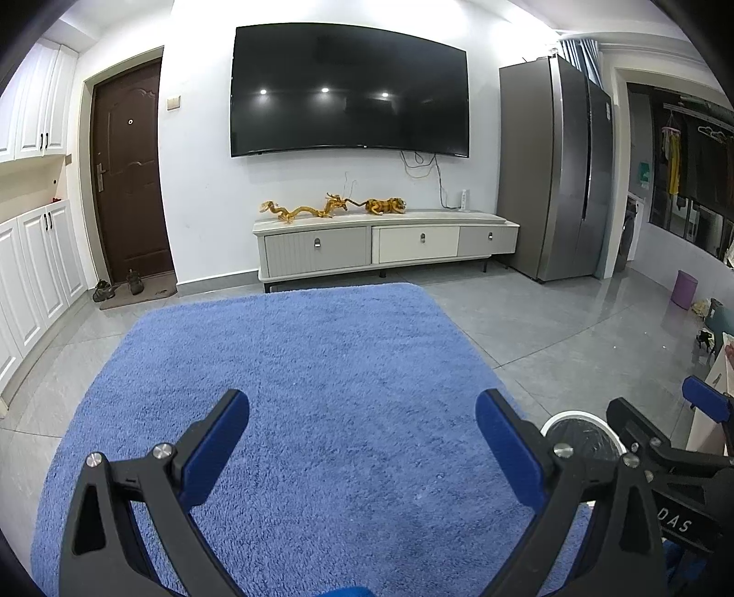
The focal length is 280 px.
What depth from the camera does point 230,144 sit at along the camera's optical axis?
1.283m

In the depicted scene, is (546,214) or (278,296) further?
(546,214)

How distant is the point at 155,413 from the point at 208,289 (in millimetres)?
1577

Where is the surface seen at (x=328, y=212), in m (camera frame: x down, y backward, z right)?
(-0.562, -1.558, -0.205)

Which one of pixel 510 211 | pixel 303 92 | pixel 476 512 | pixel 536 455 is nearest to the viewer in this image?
pixel 536 455

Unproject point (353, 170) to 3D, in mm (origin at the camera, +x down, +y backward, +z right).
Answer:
(-858, -1589, -65)

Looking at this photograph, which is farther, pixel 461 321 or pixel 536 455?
pixel 461 321

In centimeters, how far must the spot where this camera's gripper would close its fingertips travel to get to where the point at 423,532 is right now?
14.8

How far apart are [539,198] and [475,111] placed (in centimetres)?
80.5

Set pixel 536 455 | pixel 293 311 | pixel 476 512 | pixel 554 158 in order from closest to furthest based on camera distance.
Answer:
pixel 536 455 < pixel 476 512 < pixel 293 311 < pixel 554 158

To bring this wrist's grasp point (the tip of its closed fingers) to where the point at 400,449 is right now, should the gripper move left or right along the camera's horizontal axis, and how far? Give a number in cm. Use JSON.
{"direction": "right", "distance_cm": 3.4}

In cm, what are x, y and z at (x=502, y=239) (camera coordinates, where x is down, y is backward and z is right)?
(-51.2, -184.2, 101.7)

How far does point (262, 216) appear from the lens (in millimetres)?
1533

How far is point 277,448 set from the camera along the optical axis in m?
0.236

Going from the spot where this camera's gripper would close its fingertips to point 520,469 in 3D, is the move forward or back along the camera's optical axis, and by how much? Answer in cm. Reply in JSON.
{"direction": "back", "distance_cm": 6.4}

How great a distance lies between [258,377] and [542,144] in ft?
7.004

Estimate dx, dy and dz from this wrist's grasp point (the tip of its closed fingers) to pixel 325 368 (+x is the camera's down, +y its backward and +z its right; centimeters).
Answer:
(3.8, -21.1, -4.7)

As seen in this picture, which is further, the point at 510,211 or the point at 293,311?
the point at 510,211

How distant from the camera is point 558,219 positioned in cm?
153.0

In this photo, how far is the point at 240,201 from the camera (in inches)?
57.58

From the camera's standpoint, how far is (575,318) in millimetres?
1354

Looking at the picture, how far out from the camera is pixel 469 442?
0.784ft

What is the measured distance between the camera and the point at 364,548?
0.506 ft

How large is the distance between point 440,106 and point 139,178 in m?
2.324

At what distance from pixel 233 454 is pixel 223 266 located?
162.7cm

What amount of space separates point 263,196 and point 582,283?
2.519 m

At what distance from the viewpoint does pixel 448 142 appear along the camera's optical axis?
1606mm
